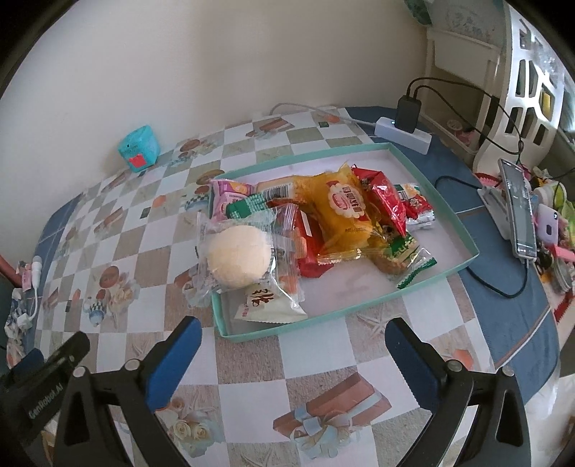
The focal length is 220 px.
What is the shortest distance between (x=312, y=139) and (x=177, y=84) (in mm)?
344

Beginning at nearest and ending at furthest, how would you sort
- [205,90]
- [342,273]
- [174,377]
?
[174,377], [342,273], [205,90]

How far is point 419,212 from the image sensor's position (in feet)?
0.72

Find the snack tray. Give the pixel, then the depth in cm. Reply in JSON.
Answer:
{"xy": [464, 237], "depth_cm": 21.0}

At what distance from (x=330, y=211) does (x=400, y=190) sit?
119 mm

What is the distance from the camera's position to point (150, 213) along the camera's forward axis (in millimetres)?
325

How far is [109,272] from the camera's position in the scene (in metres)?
0.27

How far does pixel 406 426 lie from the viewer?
134 mm

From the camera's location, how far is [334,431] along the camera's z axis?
0.14 metres

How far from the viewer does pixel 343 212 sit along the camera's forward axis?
0.19m

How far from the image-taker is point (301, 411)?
6.26 inches

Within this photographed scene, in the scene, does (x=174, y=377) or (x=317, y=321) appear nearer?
(x=174, y=377)

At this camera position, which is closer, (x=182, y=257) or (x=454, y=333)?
(x=454, y=333)

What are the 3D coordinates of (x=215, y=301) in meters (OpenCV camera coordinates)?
(-0.072, 0.046, 0.199)

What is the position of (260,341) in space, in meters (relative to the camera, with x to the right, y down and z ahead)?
(-0.030, 0.086, 0.201)

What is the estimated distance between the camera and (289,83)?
405 mm

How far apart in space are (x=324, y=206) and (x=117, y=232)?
370 millimetres

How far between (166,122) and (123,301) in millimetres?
431
